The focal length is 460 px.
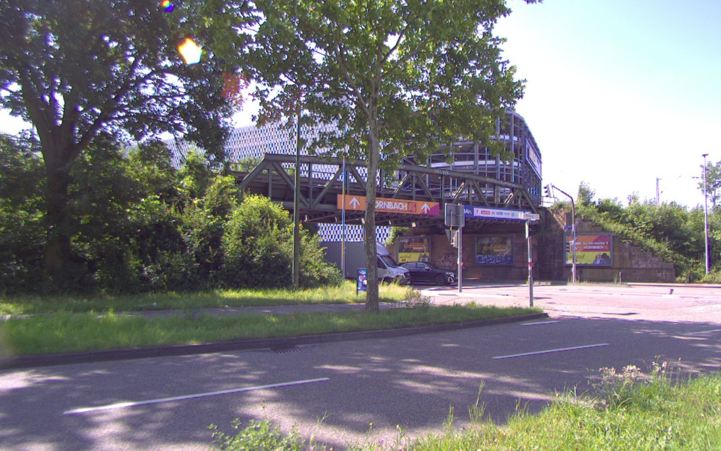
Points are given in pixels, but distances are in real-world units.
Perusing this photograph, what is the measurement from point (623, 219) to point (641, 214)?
154 centimetres

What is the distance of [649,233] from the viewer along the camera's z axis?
1592 inches

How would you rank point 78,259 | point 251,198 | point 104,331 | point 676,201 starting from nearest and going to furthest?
point 104,331 → point 78,259 → point 251,198 → point 676,201

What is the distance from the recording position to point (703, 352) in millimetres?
7430

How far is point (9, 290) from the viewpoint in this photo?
1669cm

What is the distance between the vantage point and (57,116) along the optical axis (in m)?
17.3

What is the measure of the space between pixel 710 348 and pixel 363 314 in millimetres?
6941

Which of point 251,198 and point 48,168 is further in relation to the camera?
point 251,198

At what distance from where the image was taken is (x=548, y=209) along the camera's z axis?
4285 cm

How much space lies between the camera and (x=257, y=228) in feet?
74.7

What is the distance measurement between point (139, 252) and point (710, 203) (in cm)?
5303

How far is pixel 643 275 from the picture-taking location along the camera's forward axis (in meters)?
38.2

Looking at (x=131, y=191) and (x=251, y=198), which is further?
(x=251, y=198)

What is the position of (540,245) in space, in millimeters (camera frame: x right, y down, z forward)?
(16748, 1771, 42265)

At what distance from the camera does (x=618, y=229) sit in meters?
39.7

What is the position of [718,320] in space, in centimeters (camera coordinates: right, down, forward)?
(974, 247, 1212)

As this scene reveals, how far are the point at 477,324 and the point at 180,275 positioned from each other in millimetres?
13002

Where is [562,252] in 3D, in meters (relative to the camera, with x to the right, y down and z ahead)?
(18.30, 2.31, 40.95)

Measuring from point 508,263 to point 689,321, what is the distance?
32255mm

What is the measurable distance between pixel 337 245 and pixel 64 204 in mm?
17101

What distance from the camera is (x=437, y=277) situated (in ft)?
104

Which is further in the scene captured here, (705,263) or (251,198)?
(705,263)

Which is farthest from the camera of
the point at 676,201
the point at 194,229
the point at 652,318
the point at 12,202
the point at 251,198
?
the point at 676,201
